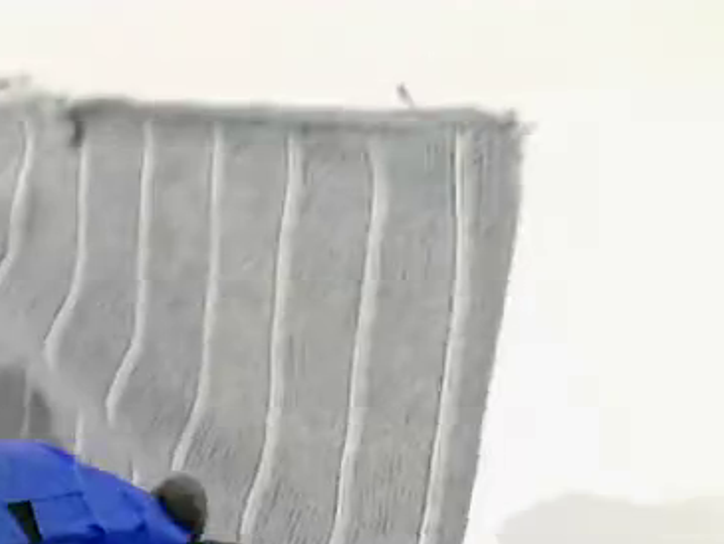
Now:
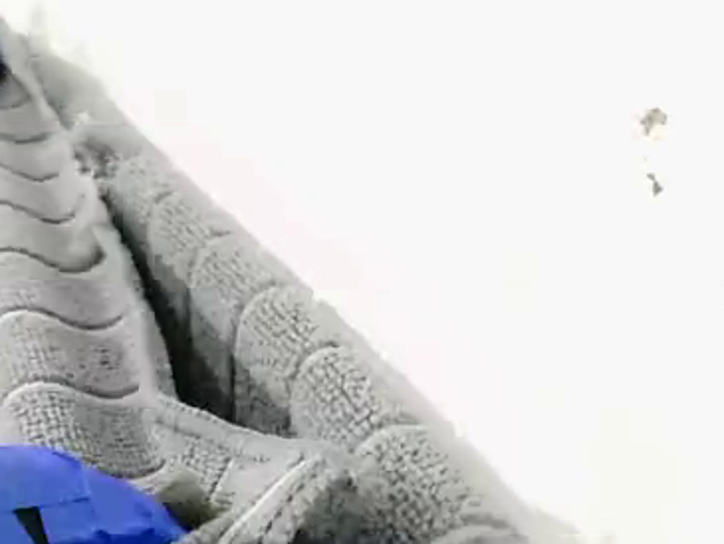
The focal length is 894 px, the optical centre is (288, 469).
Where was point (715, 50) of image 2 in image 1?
[512, 448]
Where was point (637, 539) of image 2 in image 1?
out of view
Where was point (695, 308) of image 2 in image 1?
out of view
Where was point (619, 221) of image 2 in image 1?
out of view
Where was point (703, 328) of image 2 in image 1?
out of view
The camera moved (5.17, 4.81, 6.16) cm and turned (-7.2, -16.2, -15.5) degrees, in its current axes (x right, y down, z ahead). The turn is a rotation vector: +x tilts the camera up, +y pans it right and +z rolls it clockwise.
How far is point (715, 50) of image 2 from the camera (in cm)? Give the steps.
Match in image 1: (512, 448)
Lens distortion: small
Corrected for the turn = (512, 448) rotated by (7.2, 16.2, 15.5) degrees = (823, 432)
Disparity in y = 432 - 50 = 382 px
Pixels from centre = 432 - 469 = -37 px
Depth = (focal length × move down - pixels from centre × move ahead) / disparity = (894 × 4.81 - (-37) × 6.16) / 382 = (4300.14 - (-227.92)) / 382 = 4528.06 / 382 = 11.9 cm
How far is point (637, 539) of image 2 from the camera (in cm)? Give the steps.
Match in image 1: out of view, so can't triangulate
Depth by eye ≈ 13.0 cm
